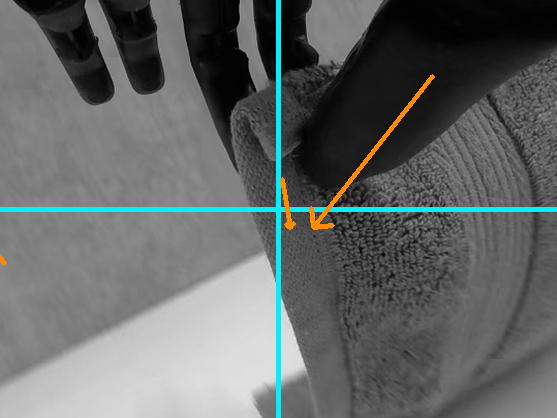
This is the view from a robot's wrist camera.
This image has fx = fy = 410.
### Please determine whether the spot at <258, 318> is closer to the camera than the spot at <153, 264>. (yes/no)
Yes

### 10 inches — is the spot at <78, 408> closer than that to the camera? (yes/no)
No

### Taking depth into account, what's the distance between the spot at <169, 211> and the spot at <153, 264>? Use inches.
3.7

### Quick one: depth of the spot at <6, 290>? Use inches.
23.4

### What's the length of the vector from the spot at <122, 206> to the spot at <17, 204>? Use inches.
5.8

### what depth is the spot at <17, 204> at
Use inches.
23.1

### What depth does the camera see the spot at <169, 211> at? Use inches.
26.8

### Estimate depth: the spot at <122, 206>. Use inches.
25.6

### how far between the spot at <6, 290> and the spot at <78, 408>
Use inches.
10.0

